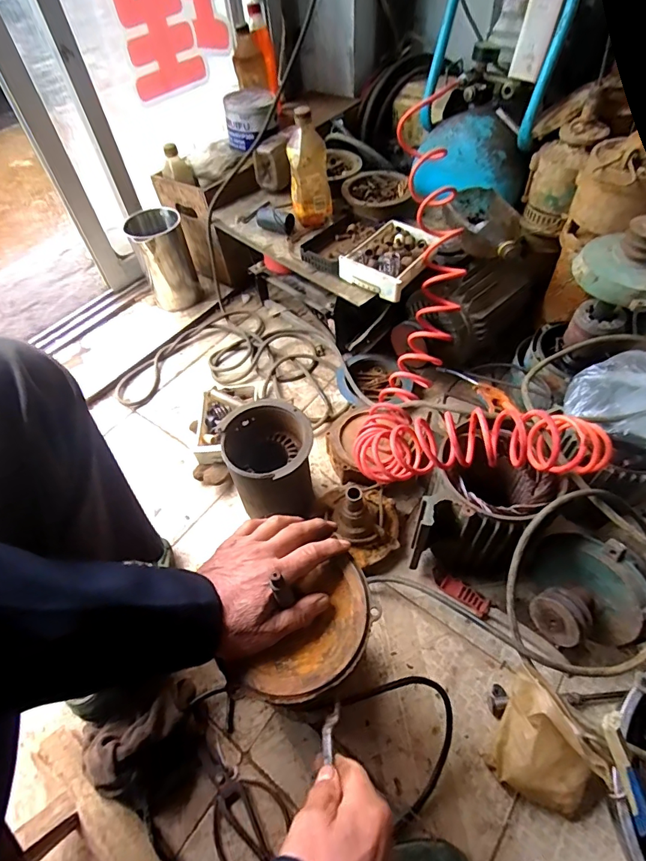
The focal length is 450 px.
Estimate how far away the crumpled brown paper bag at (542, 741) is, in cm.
54.3
